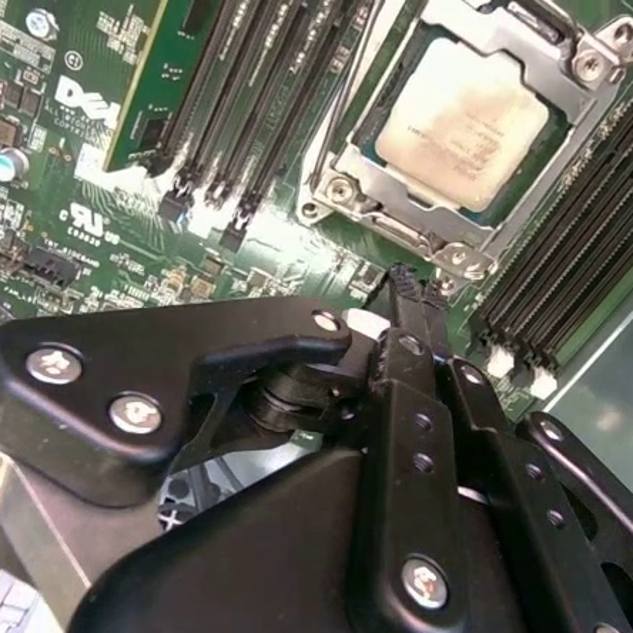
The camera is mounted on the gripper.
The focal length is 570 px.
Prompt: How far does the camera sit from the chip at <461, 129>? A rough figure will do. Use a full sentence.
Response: The chip at <461, 129> has a depth from the camera of 172 mm.

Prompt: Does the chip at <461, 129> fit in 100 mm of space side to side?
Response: Yep

